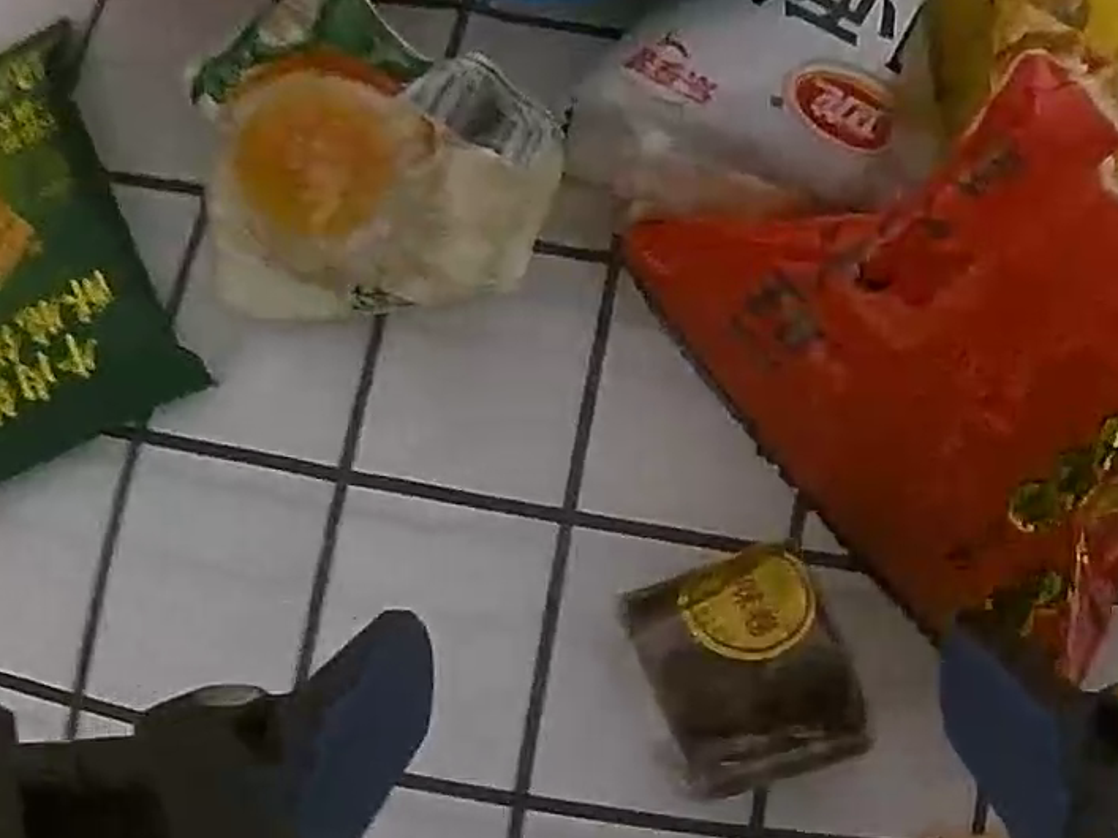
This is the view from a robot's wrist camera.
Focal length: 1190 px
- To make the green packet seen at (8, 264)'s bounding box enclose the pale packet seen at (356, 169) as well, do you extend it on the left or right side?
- Right.
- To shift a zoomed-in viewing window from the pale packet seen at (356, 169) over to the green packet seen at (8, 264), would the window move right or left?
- Left.
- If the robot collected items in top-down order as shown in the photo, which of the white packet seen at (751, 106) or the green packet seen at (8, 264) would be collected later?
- The green packet.
